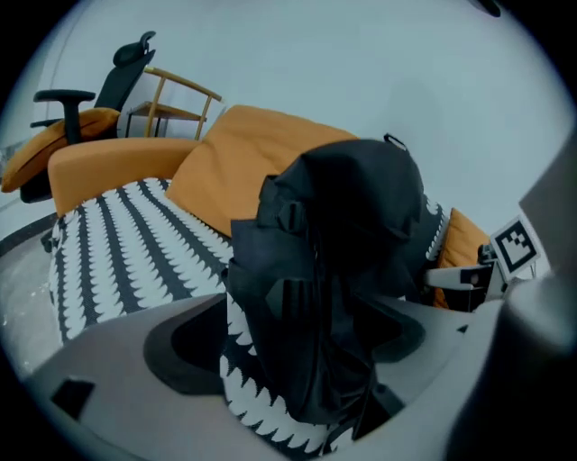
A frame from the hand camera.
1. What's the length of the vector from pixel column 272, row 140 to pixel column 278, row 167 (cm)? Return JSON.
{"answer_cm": 7.9}
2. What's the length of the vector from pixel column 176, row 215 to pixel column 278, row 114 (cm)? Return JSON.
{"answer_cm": 35.4}
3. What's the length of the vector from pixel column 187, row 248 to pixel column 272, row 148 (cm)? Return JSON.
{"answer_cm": 24.5}
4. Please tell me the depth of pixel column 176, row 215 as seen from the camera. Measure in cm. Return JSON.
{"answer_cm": 24.2}
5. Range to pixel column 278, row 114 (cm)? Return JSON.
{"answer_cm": 29.9}
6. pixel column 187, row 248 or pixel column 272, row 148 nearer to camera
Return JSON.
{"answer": "pixel column 187, row 248"}
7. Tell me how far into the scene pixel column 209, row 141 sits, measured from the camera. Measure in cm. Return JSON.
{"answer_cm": 28.9}
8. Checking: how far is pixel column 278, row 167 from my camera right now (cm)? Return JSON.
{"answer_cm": 24.4}
